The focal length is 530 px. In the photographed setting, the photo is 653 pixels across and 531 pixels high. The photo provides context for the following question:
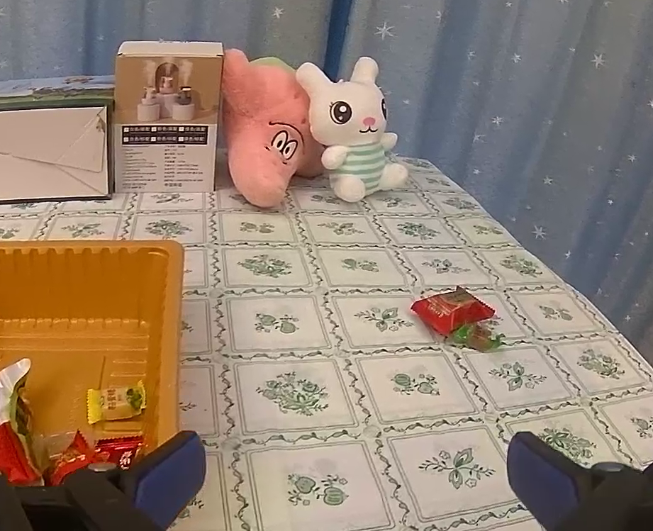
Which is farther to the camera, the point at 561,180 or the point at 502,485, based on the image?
the point at 561,180

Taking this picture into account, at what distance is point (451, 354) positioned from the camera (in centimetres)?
46.3

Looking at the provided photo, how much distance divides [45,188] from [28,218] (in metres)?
0.050

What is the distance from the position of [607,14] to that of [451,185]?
1.532 feet

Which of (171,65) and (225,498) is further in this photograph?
(171,65)

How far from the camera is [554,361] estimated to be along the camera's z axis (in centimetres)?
47.1

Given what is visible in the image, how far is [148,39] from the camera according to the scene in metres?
0.861

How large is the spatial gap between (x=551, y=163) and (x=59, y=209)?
87.1cm

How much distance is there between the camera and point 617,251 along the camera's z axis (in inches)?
43.41

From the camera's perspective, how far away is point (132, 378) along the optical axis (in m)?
0.384

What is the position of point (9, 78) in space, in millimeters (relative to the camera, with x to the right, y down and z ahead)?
(-621, -377, 856)

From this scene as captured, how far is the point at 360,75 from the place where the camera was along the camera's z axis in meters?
0.703

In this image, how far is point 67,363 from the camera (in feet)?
1.259

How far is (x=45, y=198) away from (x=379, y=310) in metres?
0.448

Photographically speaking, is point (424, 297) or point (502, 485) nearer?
point (502, 485)

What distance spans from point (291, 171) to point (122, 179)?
0.740ft

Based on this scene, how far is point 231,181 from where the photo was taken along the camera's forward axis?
0.731 meters

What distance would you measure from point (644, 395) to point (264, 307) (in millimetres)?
379

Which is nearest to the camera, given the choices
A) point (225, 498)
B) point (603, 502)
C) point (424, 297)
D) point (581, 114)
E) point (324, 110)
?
point (603, 502)

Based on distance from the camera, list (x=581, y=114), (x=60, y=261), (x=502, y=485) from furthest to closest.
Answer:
(x=581, y=114), (x=60, y=261), (x=502, y=485)

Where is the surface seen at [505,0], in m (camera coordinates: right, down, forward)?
(0.314, -0.488, 0.837)

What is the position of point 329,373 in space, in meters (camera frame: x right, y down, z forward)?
(0.002, 0.087, 0.419)

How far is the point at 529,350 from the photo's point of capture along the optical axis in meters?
0.481
